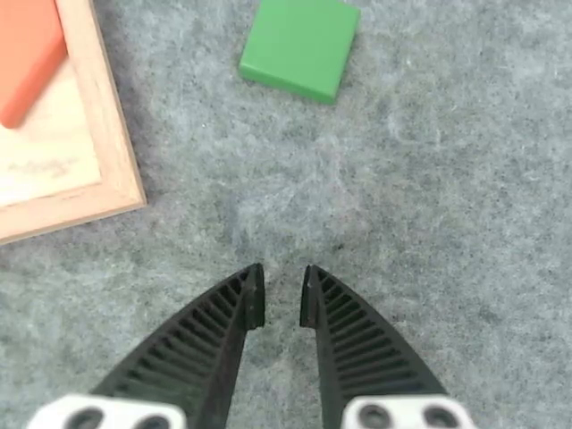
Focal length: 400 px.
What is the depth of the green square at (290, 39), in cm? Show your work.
Physical size ≈ 3.5 cm
Edge pixels: (251, 27), (347, 57)
Size in pixels = sqrt((347 - 251)^2 + (57 - 27)^2) = 101 px
Distance from the camera = focal length * physical size / size in pixels = 400 * 3.5 / 101 = 13.9 cm
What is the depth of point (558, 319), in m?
0.162
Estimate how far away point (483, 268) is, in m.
0.158
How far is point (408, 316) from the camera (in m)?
0.152
